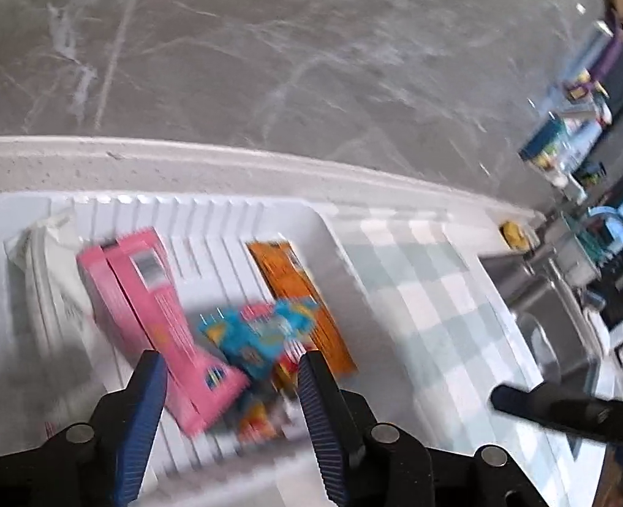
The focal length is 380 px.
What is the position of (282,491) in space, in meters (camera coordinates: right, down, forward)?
(-0.013, 0.166, 0.230)

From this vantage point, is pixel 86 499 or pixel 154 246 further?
pixel 154 246

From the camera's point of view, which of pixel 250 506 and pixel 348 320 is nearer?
pixel 250 506

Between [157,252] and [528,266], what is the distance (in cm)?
129.4

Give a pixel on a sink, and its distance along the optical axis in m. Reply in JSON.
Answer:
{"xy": [543, 327], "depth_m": 1.344}

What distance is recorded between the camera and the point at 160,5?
0.176 meters

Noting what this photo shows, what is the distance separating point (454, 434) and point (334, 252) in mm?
239

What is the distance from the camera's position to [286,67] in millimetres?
270

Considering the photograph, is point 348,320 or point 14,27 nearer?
point 14,27

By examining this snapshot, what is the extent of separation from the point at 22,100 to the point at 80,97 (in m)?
0.038

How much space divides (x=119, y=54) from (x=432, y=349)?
16.95 inches

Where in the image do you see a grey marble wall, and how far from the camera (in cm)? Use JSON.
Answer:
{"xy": [182, 26], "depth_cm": 19.7}

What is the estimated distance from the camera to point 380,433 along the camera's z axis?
7.7 centimetres

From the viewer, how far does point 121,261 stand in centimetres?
22.0

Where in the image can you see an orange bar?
(295,290)

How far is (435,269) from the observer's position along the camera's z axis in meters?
0.564

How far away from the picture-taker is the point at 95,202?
0.792ft

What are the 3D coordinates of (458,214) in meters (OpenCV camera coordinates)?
(0.300, -0.079, 0.729)

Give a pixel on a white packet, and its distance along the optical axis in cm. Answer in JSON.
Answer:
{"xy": [53, 278], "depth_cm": 18.2}

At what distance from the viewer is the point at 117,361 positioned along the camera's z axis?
8.70 inches

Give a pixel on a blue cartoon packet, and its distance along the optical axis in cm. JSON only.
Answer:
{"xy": [261, 333], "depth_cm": 24.3}

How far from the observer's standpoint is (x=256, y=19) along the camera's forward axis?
0.221 m

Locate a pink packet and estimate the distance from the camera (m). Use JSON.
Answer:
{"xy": [157, 320], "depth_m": 0.222}
